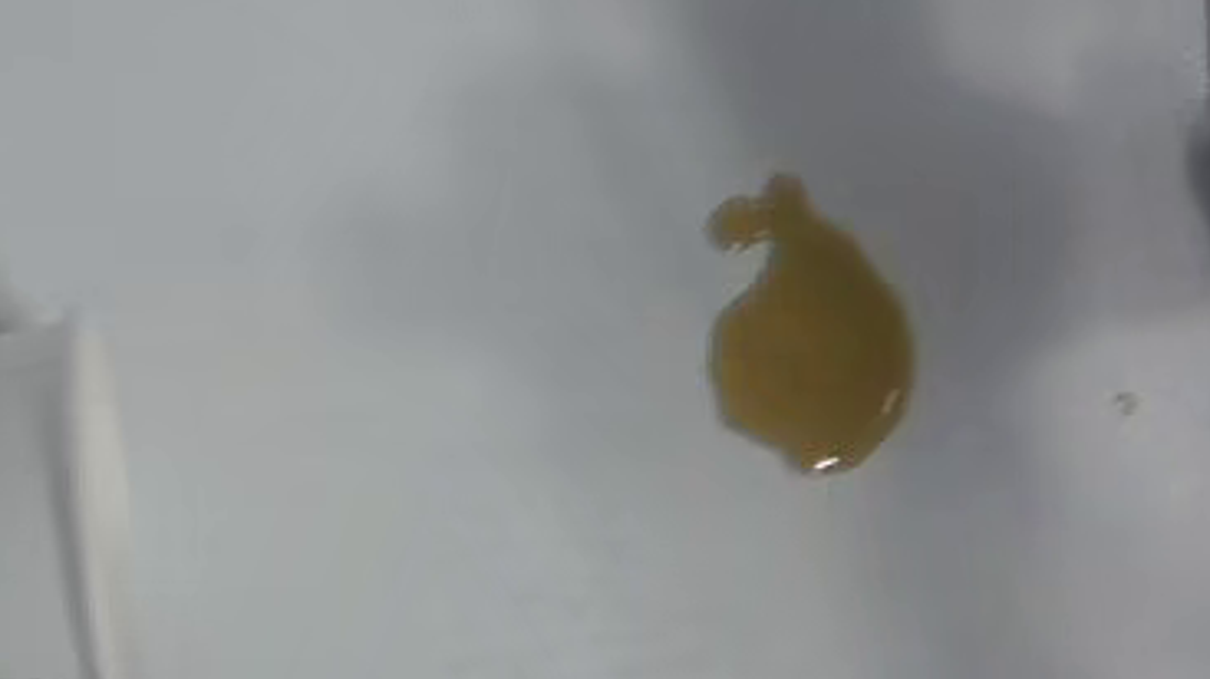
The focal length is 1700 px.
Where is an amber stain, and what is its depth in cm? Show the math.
Location: (816, 344)
Edges: (811, 202), (811, 469)
Apparent size = 469 - 202 = 267 px
Actual size ~ 5.2 cm
Depth = focal length * actual size / apparent size = 1700 * 5.2 / 267 = 33.1 cm
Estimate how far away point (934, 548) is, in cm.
34.7
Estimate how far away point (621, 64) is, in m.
0.315
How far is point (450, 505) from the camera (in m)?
0.305
